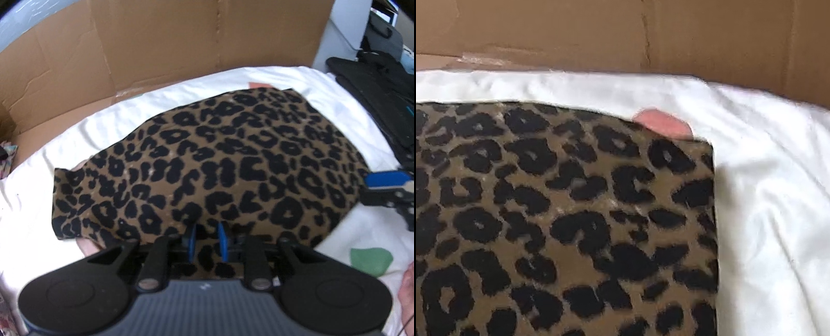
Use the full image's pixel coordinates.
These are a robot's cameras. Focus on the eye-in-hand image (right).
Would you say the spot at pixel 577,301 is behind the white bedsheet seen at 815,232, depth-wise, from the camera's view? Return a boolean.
False
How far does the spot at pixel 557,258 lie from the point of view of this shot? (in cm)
20.7 centimeters from the camera.
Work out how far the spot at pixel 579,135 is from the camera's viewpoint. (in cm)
I'd say 27.1 centimeters.
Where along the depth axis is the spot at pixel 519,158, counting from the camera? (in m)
Approximately 0.254 meters.
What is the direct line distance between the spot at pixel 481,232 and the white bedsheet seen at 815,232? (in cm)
Around 17.8 centimeters.
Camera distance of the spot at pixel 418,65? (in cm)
48.9 centimeters.
